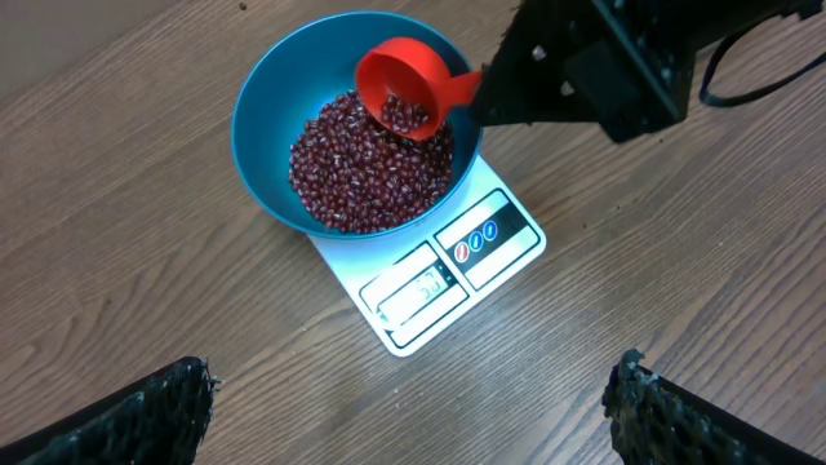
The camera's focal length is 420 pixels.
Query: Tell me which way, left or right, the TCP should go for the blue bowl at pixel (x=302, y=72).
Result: left
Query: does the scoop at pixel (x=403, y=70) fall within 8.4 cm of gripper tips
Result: no
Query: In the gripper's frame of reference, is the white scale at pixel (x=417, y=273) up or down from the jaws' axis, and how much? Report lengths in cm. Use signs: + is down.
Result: 10
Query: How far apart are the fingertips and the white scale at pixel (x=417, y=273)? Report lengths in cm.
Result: 23
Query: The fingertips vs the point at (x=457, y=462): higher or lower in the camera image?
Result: higher
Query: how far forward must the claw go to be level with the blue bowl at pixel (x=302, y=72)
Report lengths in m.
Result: 0.27
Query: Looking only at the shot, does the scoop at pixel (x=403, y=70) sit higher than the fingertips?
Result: yes
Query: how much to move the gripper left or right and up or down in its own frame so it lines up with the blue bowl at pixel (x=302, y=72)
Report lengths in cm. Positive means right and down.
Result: -9, -4
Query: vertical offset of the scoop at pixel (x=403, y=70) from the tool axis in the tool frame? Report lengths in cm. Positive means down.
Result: -5
